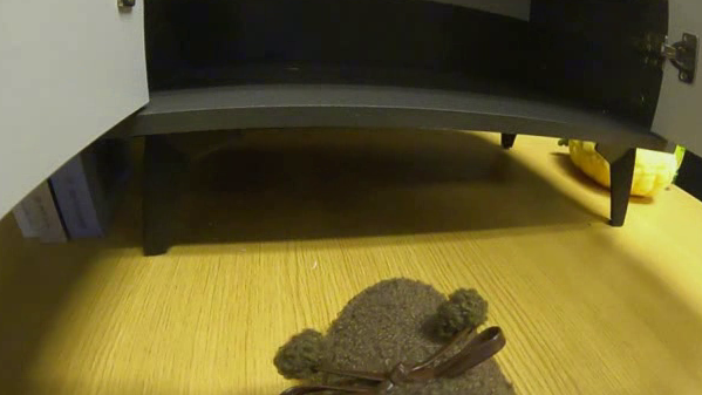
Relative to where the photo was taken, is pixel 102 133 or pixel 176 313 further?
pixel 176 313

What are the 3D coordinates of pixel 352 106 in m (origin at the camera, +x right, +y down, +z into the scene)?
(0.001, -0.063, 0.222)

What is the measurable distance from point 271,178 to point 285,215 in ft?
0.26

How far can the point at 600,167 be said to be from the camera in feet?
1.41

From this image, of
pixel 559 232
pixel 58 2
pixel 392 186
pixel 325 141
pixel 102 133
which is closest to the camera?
pixel 58 2

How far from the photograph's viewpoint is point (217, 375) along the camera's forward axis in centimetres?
16.7

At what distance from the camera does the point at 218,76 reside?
32.1 cm

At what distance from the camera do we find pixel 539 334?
208 mm

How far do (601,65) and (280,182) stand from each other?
40.8cm

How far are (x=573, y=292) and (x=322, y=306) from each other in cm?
19.5

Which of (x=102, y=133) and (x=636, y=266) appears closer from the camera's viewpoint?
(x=102, y=133)

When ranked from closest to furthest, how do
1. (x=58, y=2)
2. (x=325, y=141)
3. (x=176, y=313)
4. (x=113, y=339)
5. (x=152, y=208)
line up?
1. (x=58, y=2)
2. (x=113, y=339)
3. (x=176, y=313)
4. (x=152, y=208)
5. (x=325, y=141)

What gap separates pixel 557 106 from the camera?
1.073 feet

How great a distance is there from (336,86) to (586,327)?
0.28 m

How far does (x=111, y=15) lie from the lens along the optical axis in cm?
13.8

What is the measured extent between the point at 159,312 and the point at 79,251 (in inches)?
4.83

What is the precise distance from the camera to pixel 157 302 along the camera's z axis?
0.21 m

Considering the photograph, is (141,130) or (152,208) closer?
(141,130)

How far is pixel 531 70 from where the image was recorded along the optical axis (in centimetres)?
48.1

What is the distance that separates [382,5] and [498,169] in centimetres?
28.7

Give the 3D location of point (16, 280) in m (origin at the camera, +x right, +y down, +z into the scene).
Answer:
(-0.268, 0.071, 0.205)

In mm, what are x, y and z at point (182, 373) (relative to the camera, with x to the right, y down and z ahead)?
(-89, 106, 165)

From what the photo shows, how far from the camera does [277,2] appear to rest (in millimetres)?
415
